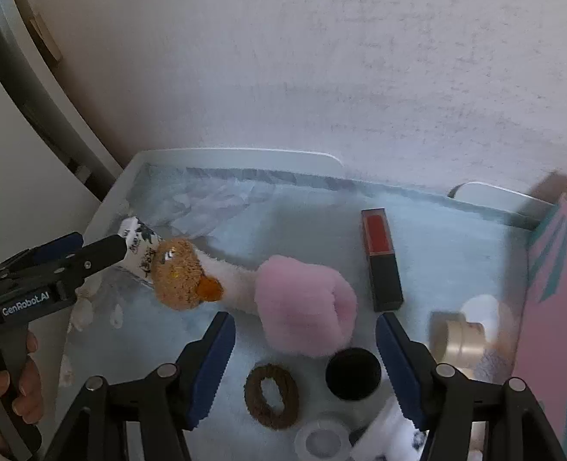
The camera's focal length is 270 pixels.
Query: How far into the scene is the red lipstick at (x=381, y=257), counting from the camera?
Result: That's 0.200 m.
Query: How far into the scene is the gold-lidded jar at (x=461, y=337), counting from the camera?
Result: That's 0.142 m.
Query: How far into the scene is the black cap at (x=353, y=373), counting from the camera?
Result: That's 0.149 m.
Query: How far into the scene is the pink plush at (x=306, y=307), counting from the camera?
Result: That's 0.148 m.
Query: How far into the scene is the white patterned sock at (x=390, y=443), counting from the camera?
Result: That's 0.114 m.
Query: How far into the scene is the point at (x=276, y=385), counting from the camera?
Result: That's 0.183 m.
